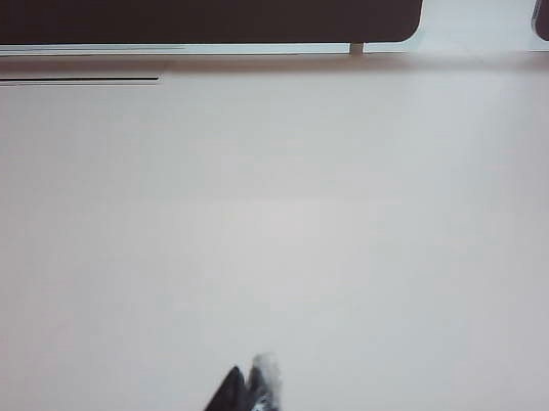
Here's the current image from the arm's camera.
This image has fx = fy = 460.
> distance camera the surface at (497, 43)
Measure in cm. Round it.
86 centimetres.
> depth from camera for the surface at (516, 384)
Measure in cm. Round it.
26 centimetres.
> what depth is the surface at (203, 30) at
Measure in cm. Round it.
77 centimetres.
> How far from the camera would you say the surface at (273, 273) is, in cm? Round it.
34 centimetres.
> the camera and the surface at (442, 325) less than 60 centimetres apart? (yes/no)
Yes.
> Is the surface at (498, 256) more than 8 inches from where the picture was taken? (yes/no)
Yes.
